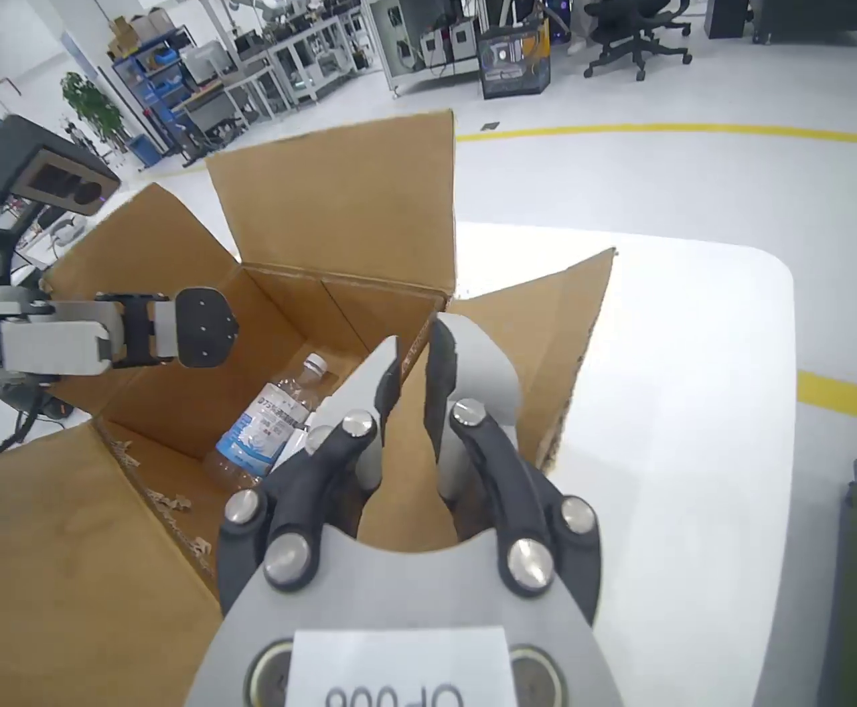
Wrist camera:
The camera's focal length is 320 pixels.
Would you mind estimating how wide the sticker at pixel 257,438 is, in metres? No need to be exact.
0.06 metres
